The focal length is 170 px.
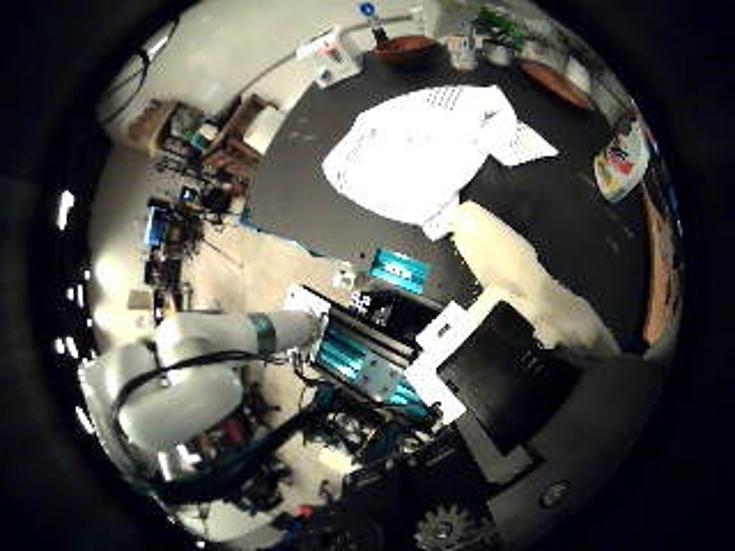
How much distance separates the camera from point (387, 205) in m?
0.29

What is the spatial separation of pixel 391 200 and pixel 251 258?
195.4 centimetres

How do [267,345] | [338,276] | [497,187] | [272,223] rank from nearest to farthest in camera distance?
[497,187] < [267,345] < [272,223] < [338,276]

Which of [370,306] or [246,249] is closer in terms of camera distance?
[370,306]

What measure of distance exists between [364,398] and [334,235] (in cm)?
37.3

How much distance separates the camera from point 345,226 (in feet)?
1.07

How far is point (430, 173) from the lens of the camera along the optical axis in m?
0.26

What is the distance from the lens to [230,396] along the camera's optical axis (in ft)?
0.49

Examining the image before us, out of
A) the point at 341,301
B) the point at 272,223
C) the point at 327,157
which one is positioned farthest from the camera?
the point at 341,301

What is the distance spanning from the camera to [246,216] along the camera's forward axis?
493 mm

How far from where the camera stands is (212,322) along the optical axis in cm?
21.1

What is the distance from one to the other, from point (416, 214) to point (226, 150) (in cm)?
142.6

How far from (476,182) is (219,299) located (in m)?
2.97

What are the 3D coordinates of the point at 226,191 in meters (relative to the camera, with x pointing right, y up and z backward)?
(-2.243, 1.310, -2.188)

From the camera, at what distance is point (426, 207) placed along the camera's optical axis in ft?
0.82

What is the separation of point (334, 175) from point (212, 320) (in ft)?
1.14

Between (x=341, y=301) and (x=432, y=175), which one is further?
(x=341, y=301)

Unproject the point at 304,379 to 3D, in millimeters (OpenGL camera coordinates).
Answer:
(-157, -282, -397)

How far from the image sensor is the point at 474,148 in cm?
22.5

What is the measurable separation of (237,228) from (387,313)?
7.522 feet

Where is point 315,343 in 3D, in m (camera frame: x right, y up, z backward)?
(-0.120, -0.176, -0.405)

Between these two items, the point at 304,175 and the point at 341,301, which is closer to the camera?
the point at 304,175

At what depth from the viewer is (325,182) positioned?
36.1 cm
